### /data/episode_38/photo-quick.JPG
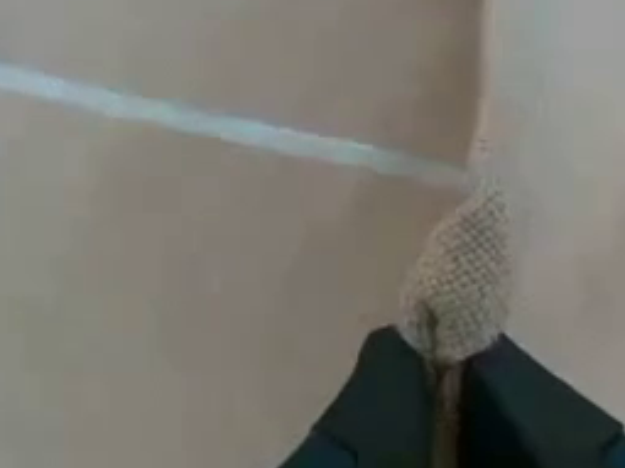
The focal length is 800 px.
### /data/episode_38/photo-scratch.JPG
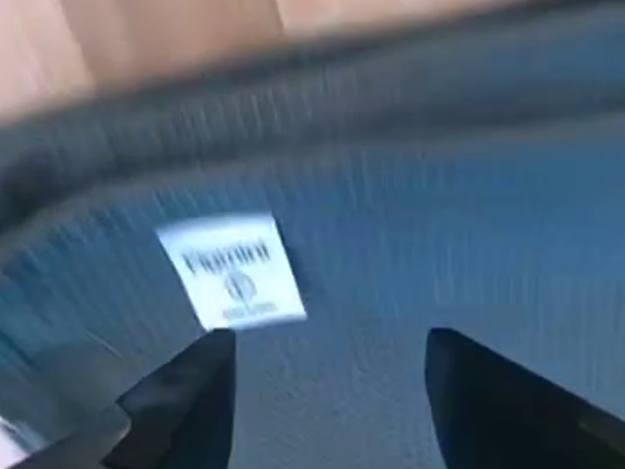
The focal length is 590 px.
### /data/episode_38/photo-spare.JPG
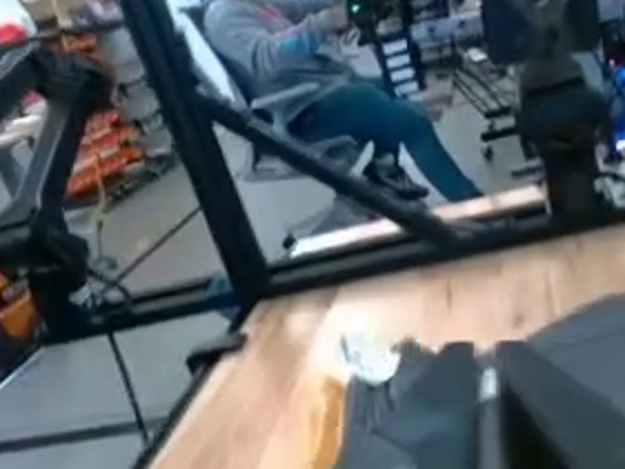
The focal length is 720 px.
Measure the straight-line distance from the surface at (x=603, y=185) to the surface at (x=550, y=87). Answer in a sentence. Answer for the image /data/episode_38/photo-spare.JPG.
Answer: The distance separating the surface at (x=603, y=185) and the surface at (x=550, y=87) is roughly 5.8 inches.
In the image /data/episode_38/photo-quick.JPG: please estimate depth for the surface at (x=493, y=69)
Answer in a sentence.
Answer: The distance between the lens and the surface at (x=493, y=69) is 8.9 inches.
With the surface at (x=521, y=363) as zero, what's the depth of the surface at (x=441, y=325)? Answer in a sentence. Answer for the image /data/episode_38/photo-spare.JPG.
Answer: The additional distance from the camera to the surface at (x=441, y=325), beyond the surface at (x=521, y=363), is 22.0 inches.
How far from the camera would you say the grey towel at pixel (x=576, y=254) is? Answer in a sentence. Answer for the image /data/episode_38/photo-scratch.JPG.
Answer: The estimated depth of the grey towel at pixel (x=576, y=254) from the camera is 5.4 inches.
